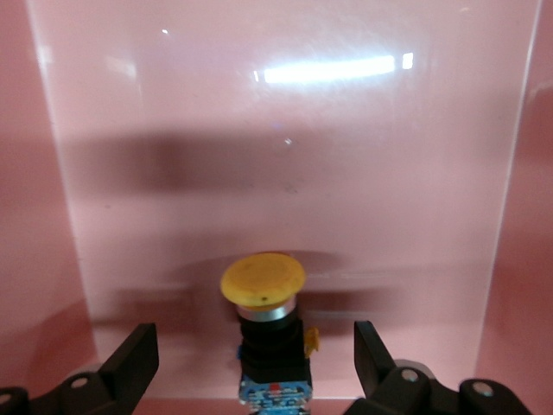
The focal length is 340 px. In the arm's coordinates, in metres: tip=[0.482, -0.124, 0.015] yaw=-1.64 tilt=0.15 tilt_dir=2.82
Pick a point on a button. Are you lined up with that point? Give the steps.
Button: at (263, 334)
Going straight down, the gripper lands at: (256, 330)
Gap right in the picture ≈ 0.005 m
Gap up in the picture ≈ 0.003 m
Picture right, in the arm's axes = (cos(yaw), sin(yaw)) = (cos(-1.64), sin(-1.64)) = (-0.069, -0.998)
Picture up, in the arm's axes = (-sin(yaw), cos(yaw)) = (0.998, -0.069)
Move = gap right * picture right + gap up * picture up = 0.005 * (-0.069, -0.998) + 0.003 * (0.998, -0.069) = (0.003, -0.005) m
New position = tip + move = (0.482, -0.124) + (0.003, -0.005) = (0.485, -0.129) m
Length of the move = sqrt(0.003^2 + (-0.005)^2) = 0.006 m
Lined up (within 0.02 m)? 0.006 < 0.02, so yes
